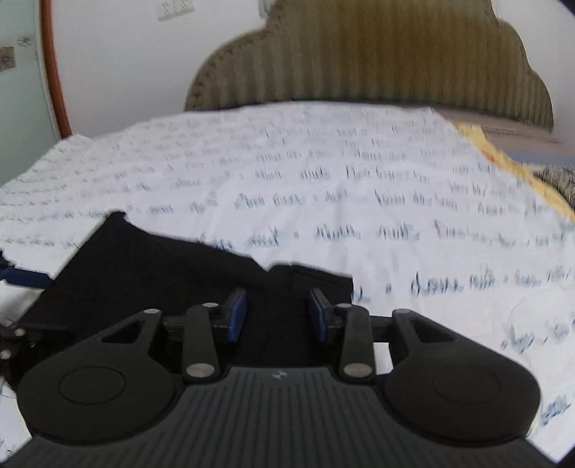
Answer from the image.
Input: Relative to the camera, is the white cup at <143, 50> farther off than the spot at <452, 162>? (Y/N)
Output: Not found
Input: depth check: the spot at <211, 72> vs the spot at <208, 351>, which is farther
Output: The spot at <211, 72>
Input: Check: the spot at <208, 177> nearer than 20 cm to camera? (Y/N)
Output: N
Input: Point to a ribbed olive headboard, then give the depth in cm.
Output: <377, 61>, 88.4 cm
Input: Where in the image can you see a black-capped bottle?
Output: No black-capped bottle visible
